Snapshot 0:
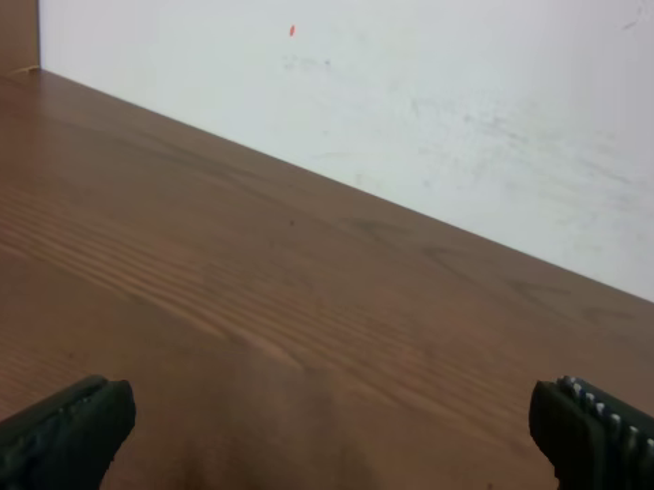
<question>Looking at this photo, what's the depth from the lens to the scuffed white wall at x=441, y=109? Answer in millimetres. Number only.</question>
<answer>546</answer>
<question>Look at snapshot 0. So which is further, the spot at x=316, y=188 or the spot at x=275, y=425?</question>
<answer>spot at x=316, y=188</answer>
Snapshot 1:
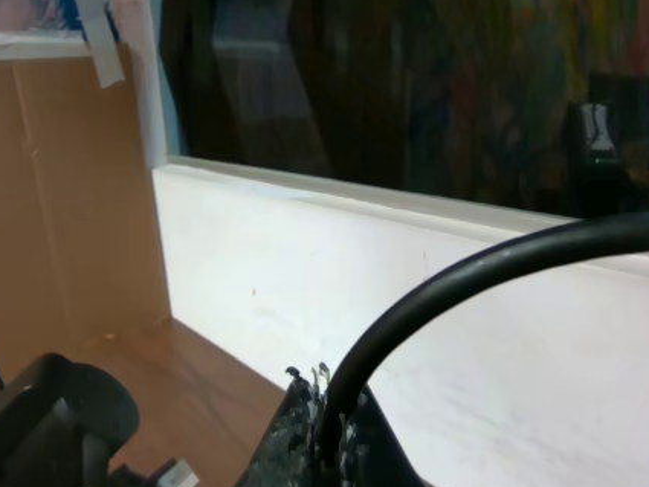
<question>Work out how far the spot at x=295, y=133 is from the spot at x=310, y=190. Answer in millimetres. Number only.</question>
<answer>193</answer>
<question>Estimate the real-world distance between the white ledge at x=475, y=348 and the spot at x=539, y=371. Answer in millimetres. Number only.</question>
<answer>74</answer>
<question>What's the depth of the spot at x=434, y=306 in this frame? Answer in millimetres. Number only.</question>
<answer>78</answer>
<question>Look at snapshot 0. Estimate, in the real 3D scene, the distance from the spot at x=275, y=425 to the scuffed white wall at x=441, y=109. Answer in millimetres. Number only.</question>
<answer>425</answer>
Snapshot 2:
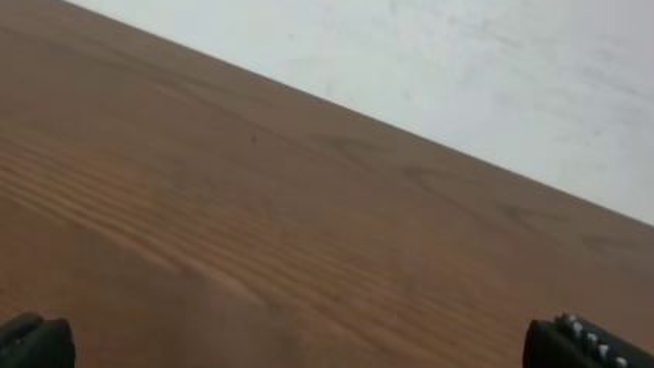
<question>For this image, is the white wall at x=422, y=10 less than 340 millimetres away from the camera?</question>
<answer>No.</answer>
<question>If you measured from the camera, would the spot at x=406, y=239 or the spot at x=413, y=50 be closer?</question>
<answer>spot at x=406, y=239</answer>
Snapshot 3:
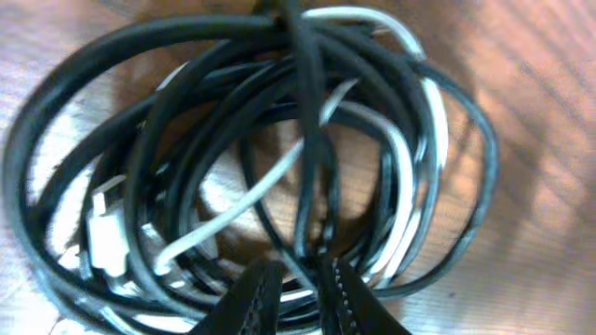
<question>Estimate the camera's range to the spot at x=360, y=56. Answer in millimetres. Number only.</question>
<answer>95</answer>
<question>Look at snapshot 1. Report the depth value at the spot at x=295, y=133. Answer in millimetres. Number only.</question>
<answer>893</answer>
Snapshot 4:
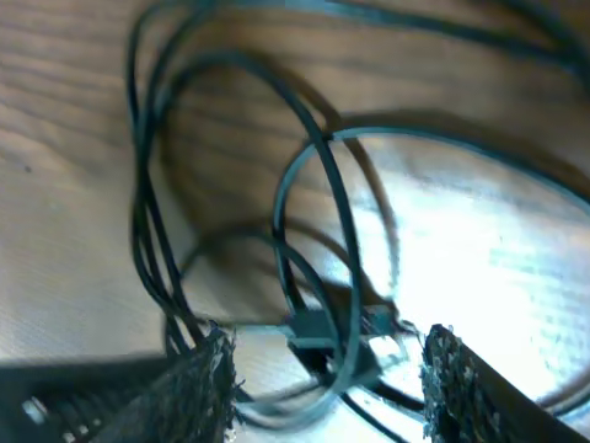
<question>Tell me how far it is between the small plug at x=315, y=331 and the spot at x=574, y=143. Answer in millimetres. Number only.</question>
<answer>118</answer>
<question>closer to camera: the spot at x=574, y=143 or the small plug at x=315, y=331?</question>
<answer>spot at x=574, y=143</answer>
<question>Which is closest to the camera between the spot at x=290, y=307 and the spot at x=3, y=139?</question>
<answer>spot at x=290, y=307</answer>
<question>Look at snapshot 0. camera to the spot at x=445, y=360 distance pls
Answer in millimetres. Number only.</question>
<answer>378</answer>
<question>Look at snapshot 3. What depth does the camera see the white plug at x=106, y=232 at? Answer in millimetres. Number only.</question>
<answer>85</answer>
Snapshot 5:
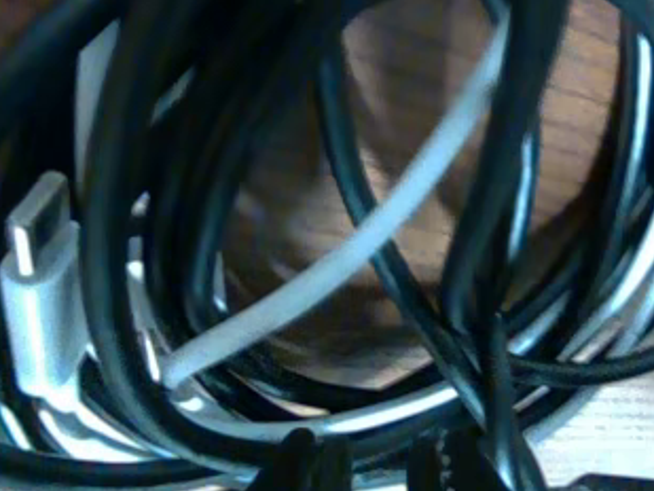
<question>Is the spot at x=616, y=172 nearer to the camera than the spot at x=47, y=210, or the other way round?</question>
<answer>spot at x=47, y=210</answer>
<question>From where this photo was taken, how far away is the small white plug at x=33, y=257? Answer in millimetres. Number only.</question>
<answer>78</answer>
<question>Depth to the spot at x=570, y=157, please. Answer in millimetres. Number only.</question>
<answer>121</answer>
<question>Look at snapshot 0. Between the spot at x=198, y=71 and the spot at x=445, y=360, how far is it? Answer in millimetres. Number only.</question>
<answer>483</answer>
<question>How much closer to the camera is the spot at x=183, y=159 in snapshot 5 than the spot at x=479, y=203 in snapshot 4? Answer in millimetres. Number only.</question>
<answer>46</answer>
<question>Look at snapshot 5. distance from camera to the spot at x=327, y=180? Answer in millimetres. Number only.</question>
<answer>107</answer>
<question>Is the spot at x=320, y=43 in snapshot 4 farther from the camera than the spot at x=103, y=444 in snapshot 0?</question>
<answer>Yes.</answer>
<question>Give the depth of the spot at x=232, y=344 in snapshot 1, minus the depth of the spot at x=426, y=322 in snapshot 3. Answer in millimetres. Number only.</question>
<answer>793</answer>
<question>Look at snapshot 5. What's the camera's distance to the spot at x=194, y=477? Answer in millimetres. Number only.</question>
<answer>105</answer>
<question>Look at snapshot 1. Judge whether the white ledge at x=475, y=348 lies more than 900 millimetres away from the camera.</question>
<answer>No.</answer>
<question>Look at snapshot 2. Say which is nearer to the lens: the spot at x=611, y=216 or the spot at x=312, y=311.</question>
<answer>spot at x=312, y=311</answer>
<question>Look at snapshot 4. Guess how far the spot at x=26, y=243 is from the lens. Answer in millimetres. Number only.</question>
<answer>291</answer>
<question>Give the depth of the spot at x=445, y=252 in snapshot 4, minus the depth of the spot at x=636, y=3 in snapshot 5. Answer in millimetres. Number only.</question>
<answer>49</answer>
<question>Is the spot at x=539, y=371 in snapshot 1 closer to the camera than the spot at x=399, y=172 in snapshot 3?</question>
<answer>No.</answer>
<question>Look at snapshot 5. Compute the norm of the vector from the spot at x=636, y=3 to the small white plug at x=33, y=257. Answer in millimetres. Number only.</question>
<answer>84</answer>
